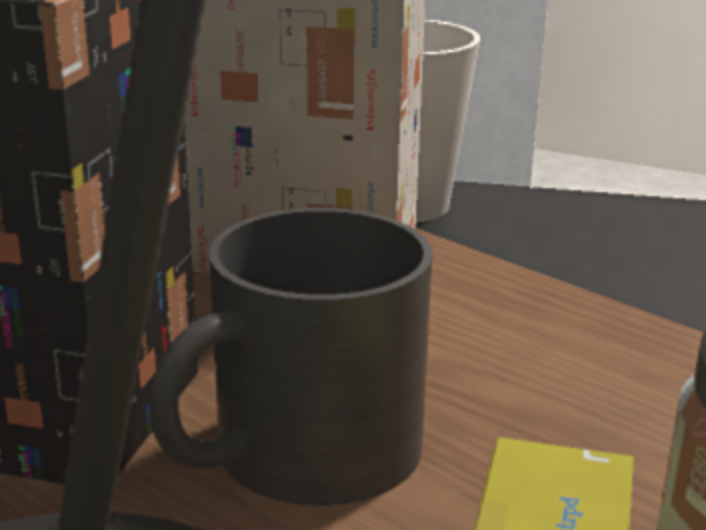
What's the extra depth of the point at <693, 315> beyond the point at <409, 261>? Approximately 12.0 centimetres.
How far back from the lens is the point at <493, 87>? Approximately 286.6 centimetres.
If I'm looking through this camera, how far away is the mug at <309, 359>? Approximately 38.8 centimetres.
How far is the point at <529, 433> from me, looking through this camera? Approximately 45.9 centimetres.
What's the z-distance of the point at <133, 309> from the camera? Approximately 24.9 centimetres.
